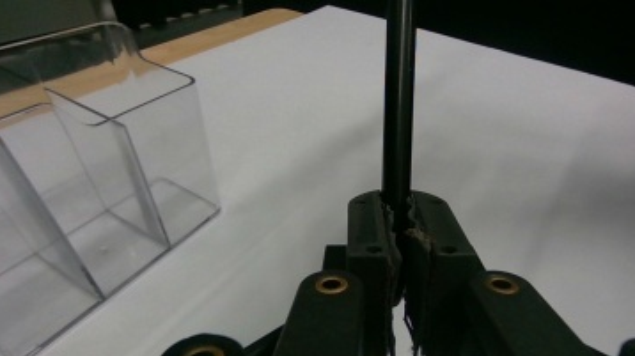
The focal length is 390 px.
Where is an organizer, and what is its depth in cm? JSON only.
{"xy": [100, 192], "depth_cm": 16.7}
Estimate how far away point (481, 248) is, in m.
0.240
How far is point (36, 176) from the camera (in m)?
0.142
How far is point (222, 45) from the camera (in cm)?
48.2
